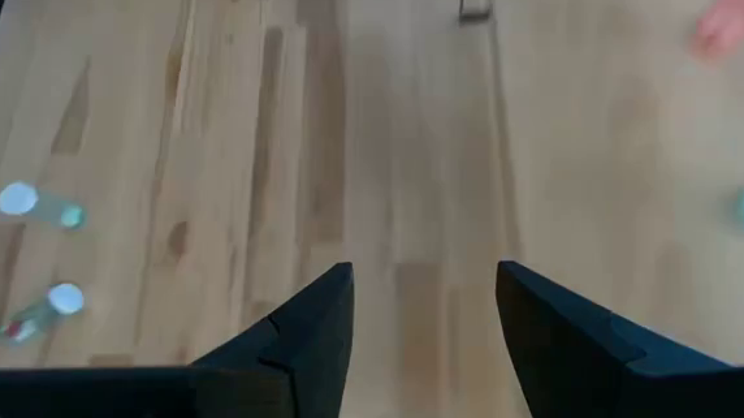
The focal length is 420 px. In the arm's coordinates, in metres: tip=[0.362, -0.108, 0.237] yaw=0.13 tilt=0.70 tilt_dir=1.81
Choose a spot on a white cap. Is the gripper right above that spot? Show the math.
White cap: pixel (64, 294)
Going straight down, the gripper lands at: (433, 328)
Error right in the image ≈ -0.316 m
Error up in the image ≈ 0.026 m
Image right, in the arm's axes = (cos(yaw), sin(yaw)) = (cos(0.13), sin(0.13)) = (0.992, 0.130)
Image up, in the arm's axes = (-sin(yaw), cos(yaw)) = (-0.130, 0.992)
Move = error right × image right + error up × image up = -0.316 × (0.992, 0.130) + 0.026 × (-0.130, 0.992) = (-0.317, -0.015) m
Goal = tip + move = (0.362, -0.108) + (-0.317, -0.015) = (0.045, -0.123) m
Distance to move = √((-0.317)² + (-0.015)²) = 0.317 m
Lined up (within 0.02 m)? 0.317 ≥ 0.02, so no
